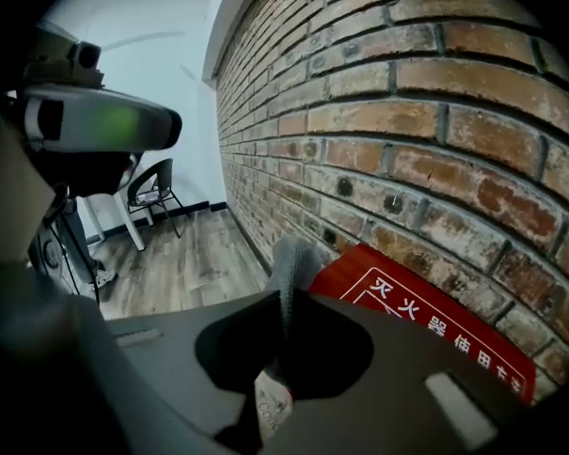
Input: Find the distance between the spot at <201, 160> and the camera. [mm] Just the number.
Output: 1303
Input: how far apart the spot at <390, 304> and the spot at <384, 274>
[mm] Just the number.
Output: 40
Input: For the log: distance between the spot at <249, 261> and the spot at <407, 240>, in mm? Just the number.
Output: 870
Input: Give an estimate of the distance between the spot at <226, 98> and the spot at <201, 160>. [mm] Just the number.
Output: 775
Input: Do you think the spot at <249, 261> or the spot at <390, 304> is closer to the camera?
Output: spot at <390, 304>
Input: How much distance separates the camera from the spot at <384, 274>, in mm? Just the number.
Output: 150
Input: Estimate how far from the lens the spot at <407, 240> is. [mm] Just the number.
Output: 160
